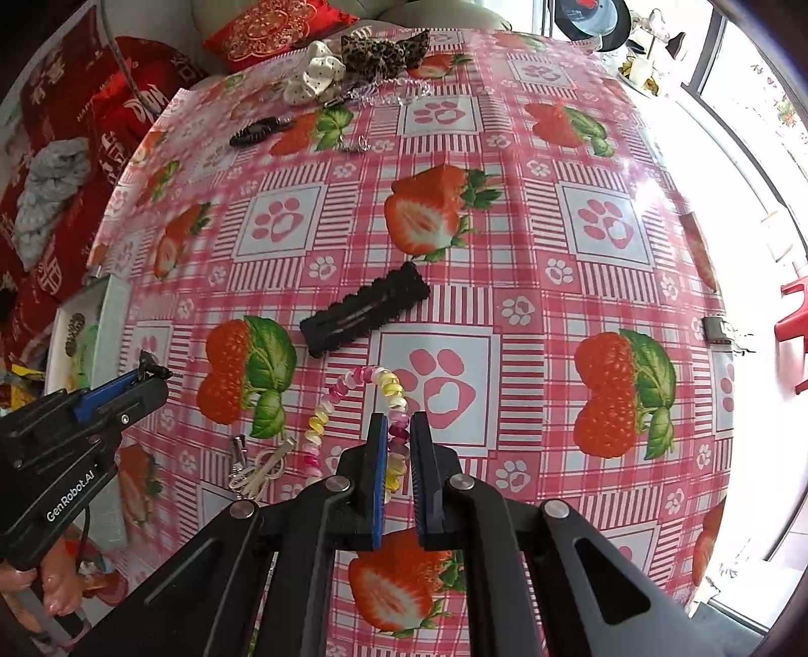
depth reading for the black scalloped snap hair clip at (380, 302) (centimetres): 18.4
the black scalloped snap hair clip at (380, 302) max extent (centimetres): 7.9
